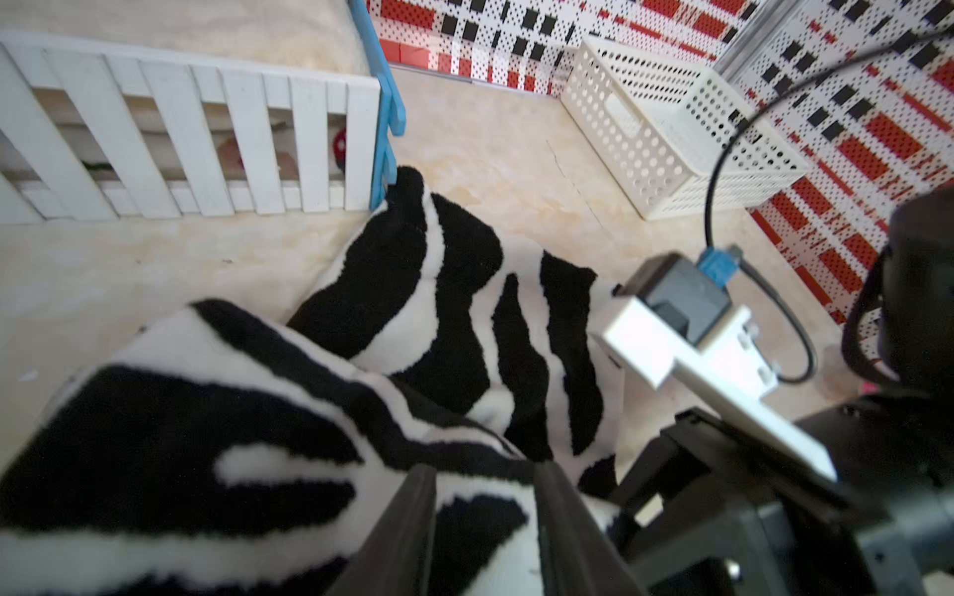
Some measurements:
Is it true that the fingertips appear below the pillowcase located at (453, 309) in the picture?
Yes
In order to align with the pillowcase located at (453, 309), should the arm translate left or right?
Left
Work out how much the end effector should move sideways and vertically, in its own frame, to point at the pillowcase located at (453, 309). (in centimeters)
Left by 2.0 centimeters / down by 3.4 centimeters
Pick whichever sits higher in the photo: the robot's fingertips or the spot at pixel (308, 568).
The robot's fingertips
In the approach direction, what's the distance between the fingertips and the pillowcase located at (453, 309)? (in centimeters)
15.6 centimeters
